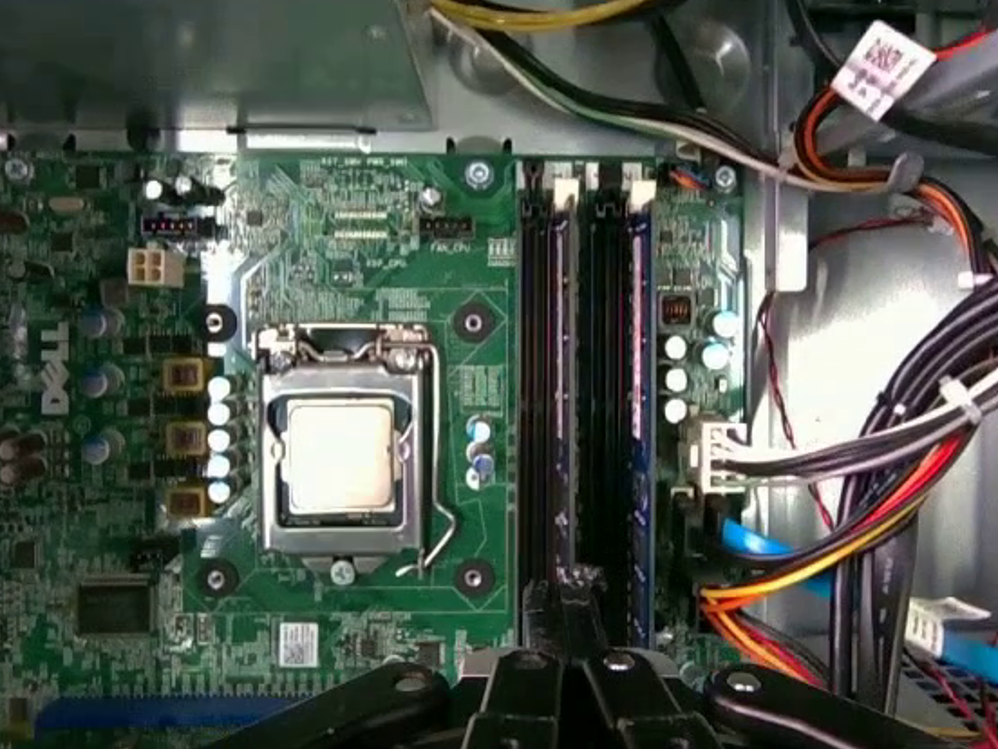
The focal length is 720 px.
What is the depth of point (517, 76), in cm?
20.1
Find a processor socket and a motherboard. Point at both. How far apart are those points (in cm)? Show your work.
Processor socket: pixel (342, 455), depth ≈ 20.3 cm
Motherboard: pixel (358, 234), depth ≈ 20.8 cm
Gap in the image plane ≈ 6.3 cm
Depth gap = 20.8 − 20.3 = 0.5 cm
Straight-line distance = √(gap in the image plane² + depth gap²) = √(6.3² + 0.5²) = 6.3 cm
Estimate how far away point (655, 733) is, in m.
0.084
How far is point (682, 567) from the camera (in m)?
0.195
